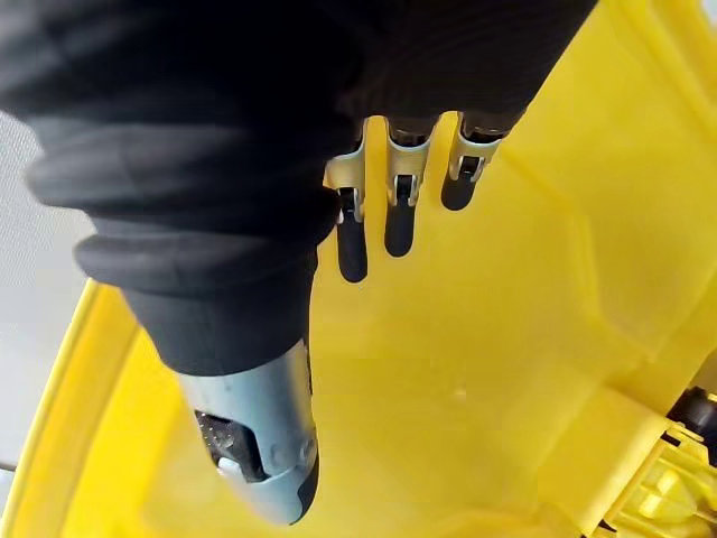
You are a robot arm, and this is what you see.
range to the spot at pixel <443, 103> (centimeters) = 7.1
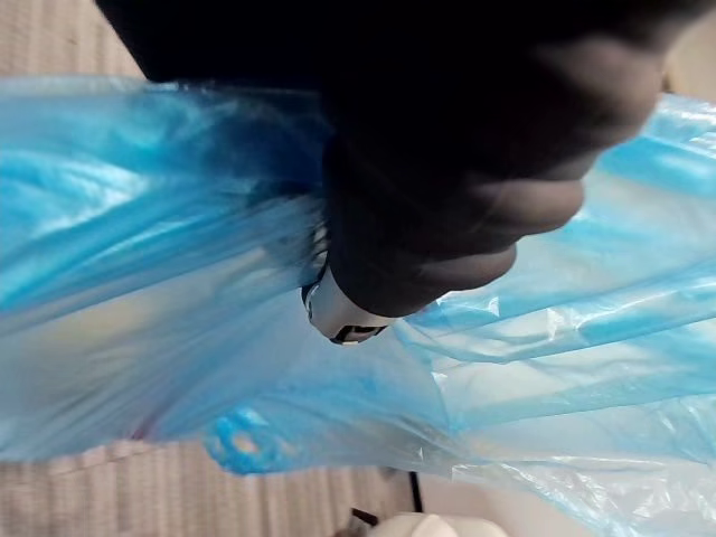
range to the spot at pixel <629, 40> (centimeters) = 4.2
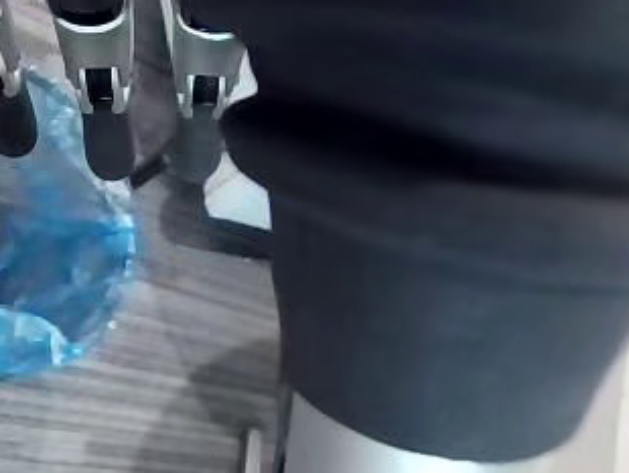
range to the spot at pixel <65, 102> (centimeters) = 46.7
